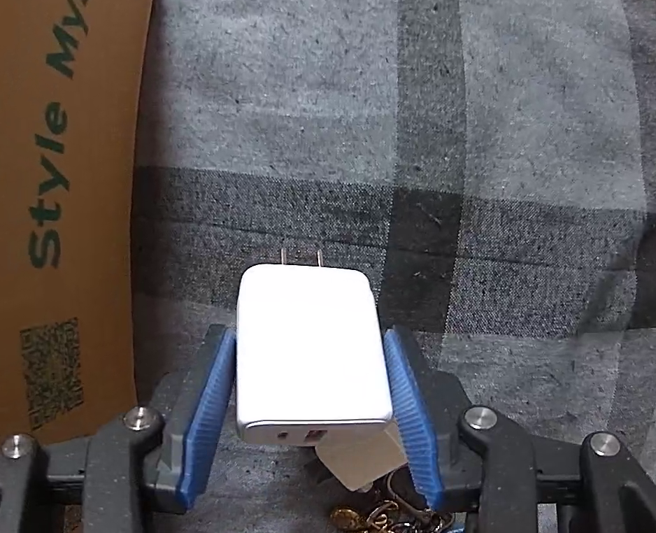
The z-distance from the camera to the keychain seen at column 382, row 527 is 0.173 metres.
In this image, the depth of the grey plaid bed seen at column 529, row 54 is roughly 0.154 metres.
Looking at the spot at column 314, row 49 and the spot at column 82, row 55, the camera sits closer to the spot at column 82, row 55.
The distance from the grey plaid bed seen at column 529, row 54 to the keychain seen at column 382, row 527 is 0.220 metres.
Measured from the camera, the spot at column 440, row 523 is 0.171 metres away.
In camera coordinates, the spot at column 401, row 520 has a depth of 0.174 metres.
